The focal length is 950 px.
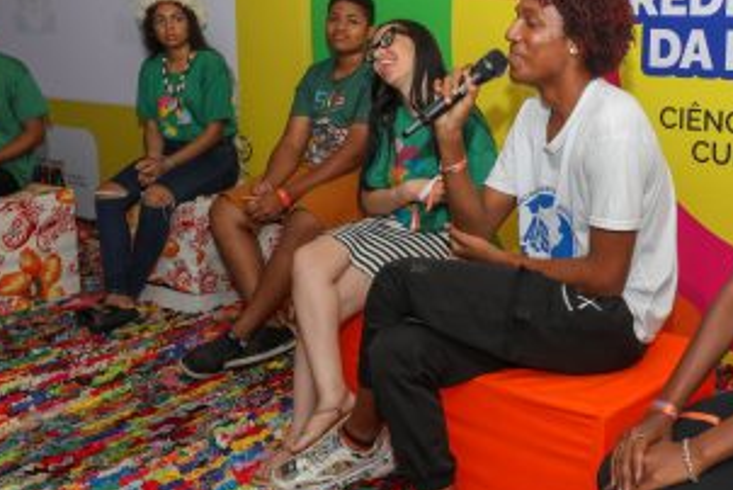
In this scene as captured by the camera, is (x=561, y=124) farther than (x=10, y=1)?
No

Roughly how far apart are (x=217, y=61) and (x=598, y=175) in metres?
2.52

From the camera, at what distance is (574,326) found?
2111mm

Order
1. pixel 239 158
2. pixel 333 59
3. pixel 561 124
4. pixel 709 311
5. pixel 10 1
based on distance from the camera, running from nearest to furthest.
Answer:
pixel 709 311
pixel 561 124
pixel 333 59
pixel 239 158
pixel 10 1

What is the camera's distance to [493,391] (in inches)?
85.7

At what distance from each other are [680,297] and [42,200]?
2743 millimetres

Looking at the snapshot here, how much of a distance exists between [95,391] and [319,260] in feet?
3.81

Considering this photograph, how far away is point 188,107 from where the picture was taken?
4222mm

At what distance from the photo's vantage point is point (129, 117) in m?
5.09

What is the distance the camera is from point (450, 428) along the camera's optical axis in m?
2.28

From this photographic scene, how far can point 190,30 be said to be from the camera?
4260 millimetres

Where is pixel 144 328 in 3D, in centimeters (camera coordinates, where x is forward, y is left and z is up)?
(402, 87, -32)

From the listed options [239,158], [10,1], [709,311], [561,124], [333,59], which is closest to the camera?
[709,311]

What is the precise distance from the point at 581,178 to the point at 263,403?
4.99 feet

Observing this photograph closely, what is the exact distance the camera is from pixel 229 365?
3.51 meters

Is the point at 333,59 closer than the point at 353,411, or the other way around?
the point at 353,411

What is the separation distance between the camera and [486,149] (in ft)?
9.24

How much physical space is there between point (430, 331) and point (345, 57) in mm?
1683

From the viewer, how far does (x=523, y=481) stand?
7.04ft

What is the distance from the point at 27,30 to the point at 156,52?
5.19 ft

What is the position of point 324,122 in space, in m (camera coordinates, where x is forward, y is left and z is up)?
(3.68, 0.16, 0.48)

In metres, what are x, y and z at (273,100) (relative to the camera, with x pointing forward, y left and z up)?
(4.37, 0.42, 0.66)

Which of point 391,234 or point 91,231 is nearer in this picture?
point 391,234
